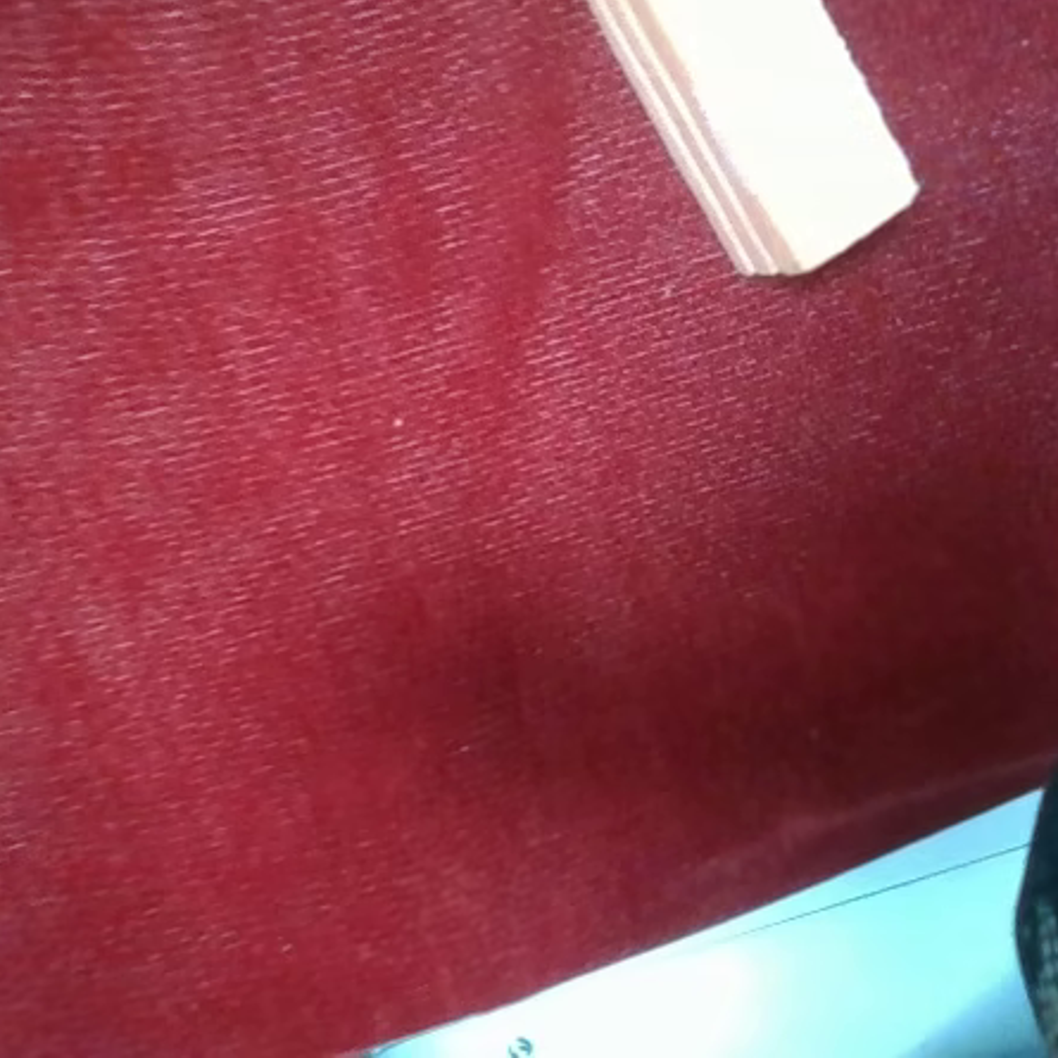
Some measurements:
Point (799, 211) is 3.3 centimeters above the work surface.
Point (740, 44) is 3.3 centimeters above the work surface.
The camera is 28.8 centimeters above the work surface.
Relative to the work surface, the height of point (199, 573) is 0.0 centimeters.
